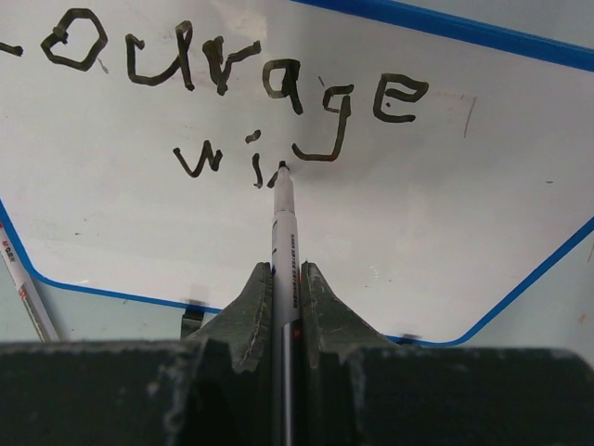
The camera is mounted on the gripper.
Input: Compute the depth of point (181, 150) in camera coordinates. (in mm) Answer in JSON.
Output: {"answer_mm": 174}
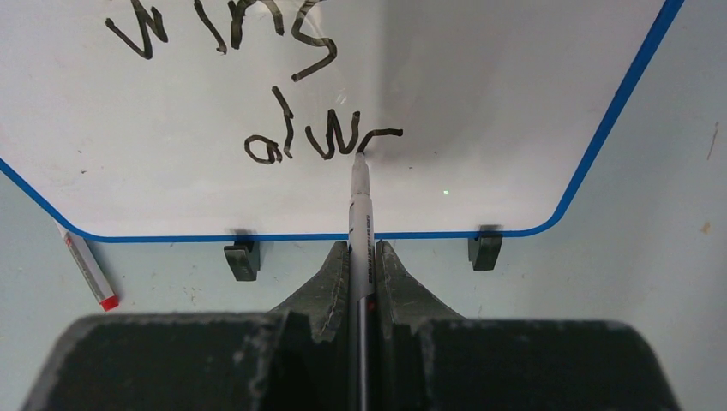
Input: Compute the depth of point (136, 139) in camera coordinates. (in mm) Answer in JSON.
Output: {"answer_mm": 174}
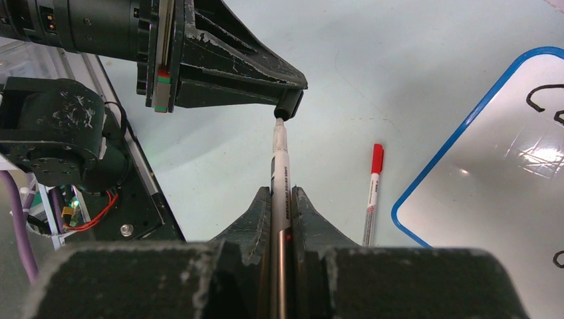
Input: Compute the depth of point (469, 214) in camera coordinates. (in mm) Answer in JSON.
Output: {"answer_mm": 282}
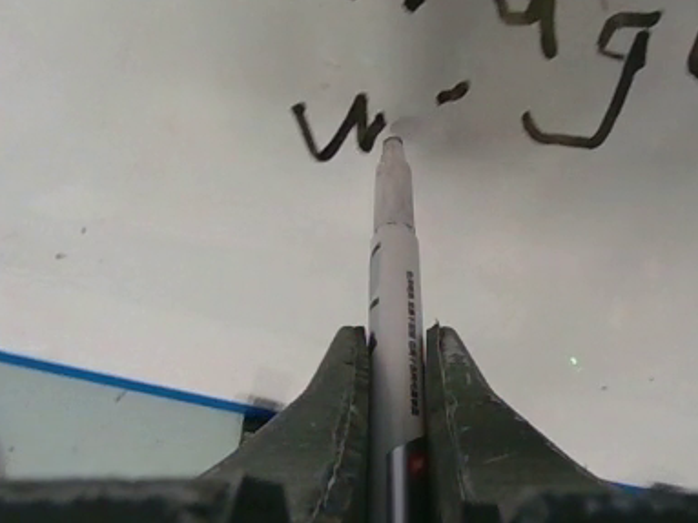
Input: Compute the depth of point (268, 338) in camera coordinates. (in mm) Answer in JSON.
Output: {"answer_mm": 249}
